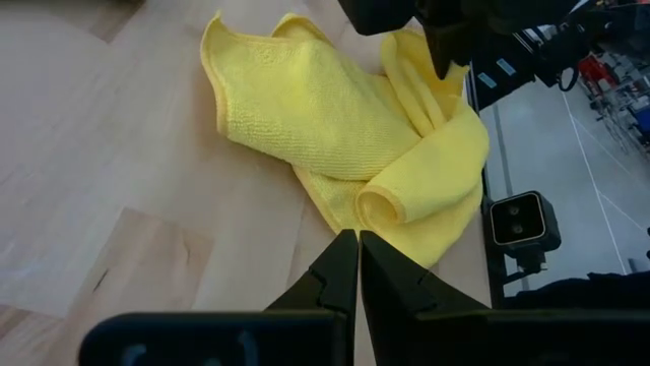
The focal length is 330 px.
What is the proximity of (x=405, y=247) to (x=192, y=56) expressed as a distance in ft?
0.598

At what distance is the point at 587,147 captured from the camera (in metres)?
3.540

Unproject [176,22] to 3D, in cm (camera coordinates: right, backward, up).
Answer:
(-9.4, -20.1, 10.1)

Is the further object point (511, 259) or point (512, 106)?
point (512, 106)

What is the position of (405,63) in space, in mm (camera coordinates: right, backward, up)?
(69, -290, 108)

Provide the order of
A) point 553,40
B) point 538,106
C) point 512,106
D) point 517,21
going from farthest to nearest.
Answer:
point 538,106 → point 512,106 → point 553,40 → point 517,21

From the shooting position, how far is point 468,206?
26.8cm

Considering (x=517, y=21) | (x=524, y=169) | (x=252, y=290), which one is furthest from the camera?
(x=524, y=169)

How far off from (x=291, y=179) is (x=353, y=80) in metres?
0.094

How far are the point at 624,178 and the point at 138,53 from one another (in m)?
5.158

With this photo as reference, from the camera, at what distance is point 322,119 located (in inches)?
8.27

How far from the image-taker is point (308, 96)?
21.3 centimetres

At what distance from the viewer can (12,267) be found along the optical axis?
0.390ft

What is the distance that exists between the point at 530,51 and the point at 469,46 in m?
0.435

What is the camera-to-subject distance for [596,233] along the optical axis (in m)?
2.774

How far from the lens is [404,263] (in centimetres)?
7.9

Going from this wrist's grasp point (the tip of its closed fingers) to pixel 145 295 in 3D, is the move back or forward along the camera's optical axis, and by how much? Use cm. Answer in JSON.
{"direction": "forward", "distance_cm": 2.9}

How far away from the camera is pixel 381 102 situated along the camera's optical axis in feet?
0.851

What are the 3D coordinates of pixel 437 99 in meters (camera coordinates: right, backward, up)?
(0.098, -0.293, 0.078)

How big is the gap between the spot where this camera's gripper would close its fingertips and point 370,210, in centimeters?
10.8

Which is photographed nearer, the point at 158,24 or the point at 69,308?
the point at 69,308

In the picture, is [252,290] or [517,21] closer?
[252,290]

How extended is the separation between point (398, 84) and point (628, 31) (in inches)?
20.20

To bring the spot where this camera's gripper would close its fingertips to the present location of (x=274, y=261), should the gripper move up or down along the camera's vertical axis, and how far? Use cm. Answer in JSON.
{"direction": "down", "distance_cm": 2.2}

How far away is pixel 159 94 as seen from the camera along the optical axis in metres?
0.177

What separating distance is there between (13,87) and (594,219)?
3705 mm

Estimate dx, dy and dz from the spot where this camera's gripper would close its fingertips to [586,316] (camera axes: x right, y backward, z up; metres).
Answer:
(0.017, 0.075, 0.005)
